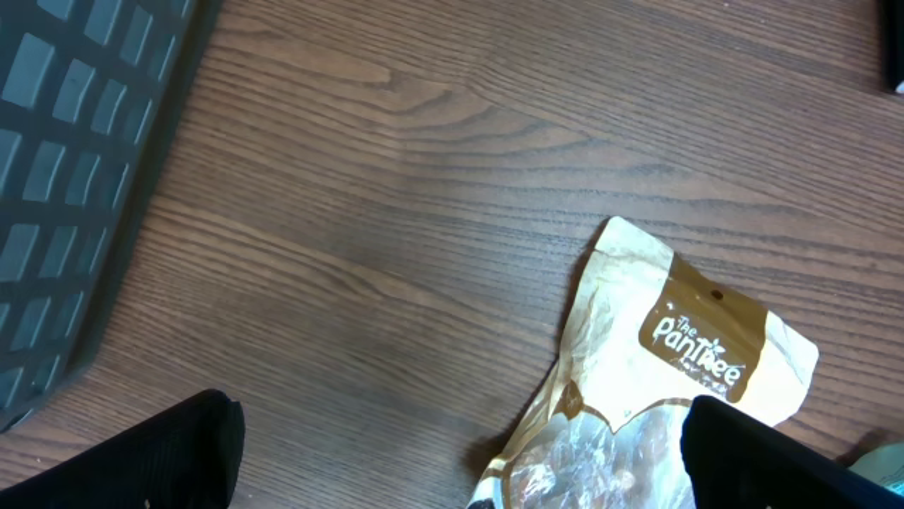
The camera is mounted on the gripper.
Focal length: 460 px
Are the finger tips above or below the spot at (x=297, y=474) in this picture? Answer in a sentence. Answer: The finger tips appear above the spot at (x=297, y=474) in the picture.
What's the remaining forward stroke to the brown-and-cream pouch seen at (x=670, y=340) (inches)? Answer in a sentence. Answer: The along-axis distance from the fingertips to the brown-and-cream pouch seen at (x=670, y=340) works out to 5.6 inches.
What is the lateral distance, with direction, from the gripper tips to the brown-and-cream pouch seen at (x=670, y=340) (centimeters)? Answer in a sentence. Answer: Lining my fingers up with the brown-and-cream pouch seen at (x=670, y=340) takes a sideways move of 12.4 centimeters to the right.
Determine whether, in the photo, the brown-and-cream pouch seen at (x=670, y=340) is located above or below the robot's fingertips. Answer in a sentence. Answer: In the photo, the brown-and-cream pouch seen at (x=670, y=340) is above the robot's fingertips.
